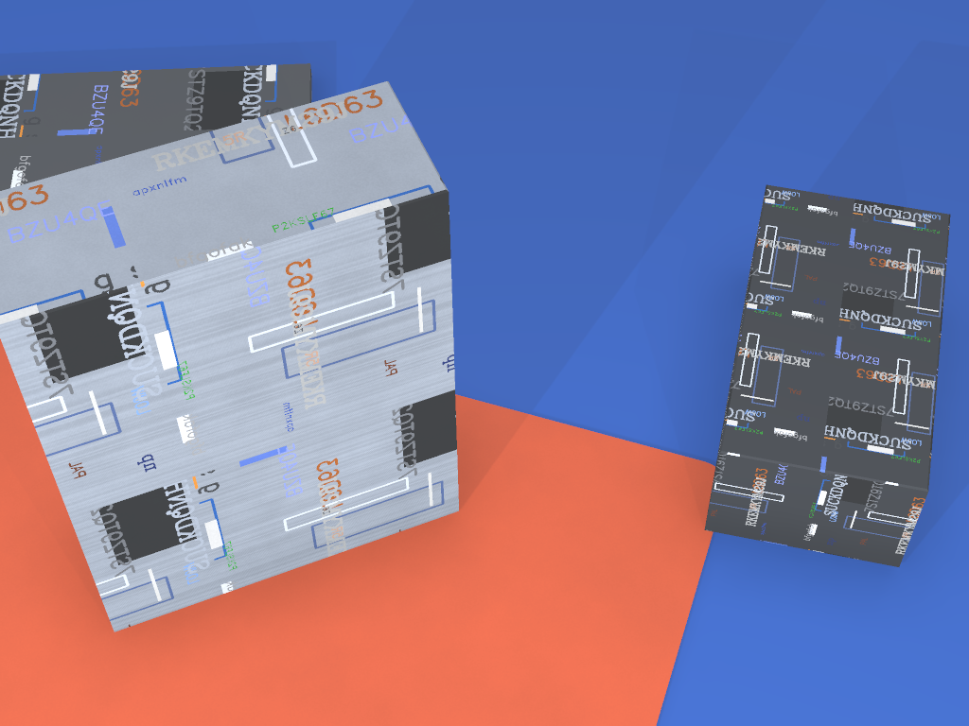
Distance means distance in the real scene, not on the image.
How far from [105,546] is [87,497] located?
38mm

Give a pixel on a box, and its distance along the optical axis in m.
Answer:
(834,377), 0.737 m

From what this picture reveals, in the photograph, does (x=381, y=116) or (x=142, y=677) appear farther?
(x=142, y=677)

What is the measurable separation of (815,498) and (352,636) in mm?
215

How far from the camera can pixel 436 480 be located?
743 mm

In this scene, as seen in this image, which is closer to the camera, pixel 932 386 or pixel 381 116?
pixel 381 116

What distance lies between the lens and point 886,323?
29.75 inches

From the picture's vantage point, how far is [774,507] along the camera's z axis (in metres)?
0.736

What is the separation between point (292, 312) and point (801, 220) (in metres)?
0.293

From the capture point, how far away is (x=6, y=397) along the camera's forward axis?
814 millimetres

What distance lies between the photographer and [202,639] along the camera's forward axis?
2.401ft

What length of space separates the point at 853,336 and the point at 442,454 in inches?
7.74

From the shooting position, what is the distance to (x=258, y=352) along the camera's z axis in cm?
62.4

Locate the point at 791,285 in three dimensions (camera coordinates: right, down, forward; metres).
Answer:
(0.144, -0.037, 0.770)

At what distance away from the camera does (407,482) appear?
73.5 centimetres

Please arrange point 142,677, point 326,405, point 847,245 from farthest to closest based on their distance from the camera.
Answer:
point 847,245 > point 142,677 > point 326,405

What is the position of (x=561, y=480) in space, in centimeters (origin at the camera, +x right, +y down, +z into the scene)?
(3.7, 5.6, 78.2)

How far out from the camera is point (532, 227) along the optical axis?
0.883 m
